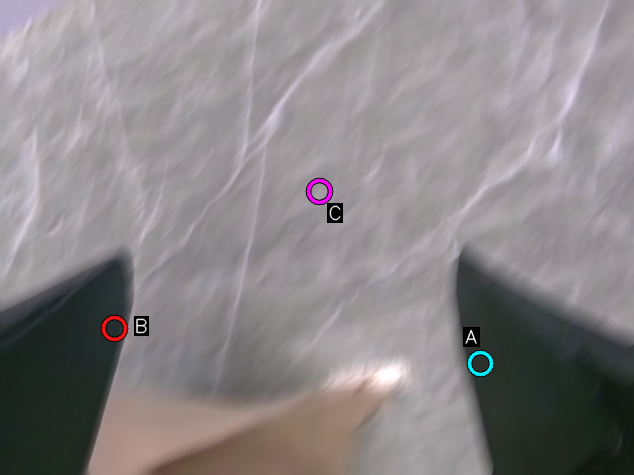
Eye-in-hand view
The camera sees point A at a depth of 12.7 cm.
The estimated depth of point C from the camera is 43.0 cm.
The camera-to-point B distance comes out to 13.8 cm.
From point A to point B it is 8.4 cm.
